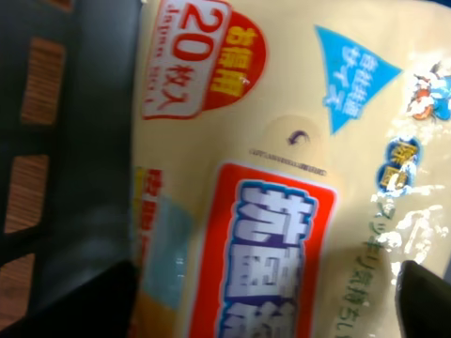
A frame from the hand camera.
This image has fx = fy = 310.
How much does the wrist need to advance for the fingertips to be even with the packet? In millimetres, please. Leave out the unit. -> 16
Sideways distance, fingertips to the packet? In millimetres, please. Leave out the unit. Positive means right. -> 18
